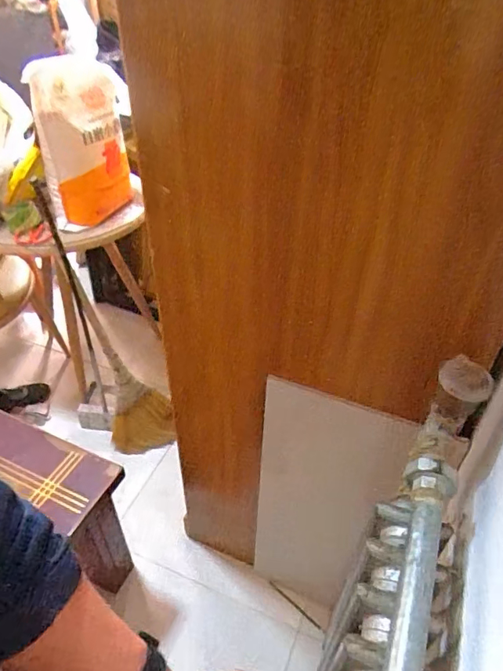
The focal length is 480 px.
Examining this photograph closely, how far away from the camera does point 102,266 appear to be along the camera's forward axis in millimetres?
1953

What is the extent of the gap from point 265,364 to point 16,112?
3.023 feet

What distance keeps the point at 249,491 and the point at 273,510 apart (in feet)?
0.528

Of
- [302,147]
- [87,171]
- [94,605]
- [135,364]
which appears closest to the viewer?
[94,605]

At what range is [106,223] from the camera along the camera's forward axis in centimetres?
129.3

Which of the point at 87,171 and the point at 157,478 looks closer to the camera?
the point at 87,171

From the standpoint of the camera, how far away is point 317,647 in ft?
3.717

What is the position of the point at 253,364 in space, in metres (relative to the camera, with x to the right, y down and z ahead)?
(0.004, 0.063, 1.055)

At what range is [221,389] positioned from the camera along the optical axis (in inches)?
45.18

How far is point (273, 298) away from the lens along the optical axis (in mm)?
901

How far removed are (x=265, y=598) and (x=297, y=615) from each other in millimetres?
87

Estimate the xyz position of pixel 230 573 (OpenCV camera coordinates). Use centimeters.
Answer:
(-5.5, 63.0, 126.0)

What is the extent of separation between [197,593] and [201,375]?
0.581 m

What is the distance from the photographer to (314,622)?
117.4cm

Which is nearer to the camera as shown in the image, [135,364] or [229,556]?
[229,556]

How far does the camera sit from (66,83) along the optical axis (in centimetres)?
107.0

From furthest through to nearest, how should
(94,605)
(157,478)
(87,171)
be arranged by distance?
1. (157,478)
2. (87,171)
3. (94,605)

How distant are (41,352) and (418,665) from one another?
1707 millimetres

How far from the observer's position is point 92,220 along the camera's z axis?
1.333 m

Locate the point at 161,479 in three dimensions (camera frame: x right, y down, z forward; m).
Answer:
(-0.275, 0.441, 1.458)

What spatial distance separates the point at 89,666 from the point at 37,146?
115.4 centimetres

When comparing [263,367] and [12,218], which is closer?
[263,367]

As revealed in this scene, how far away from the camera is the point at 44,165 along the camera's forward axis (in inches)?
46.81
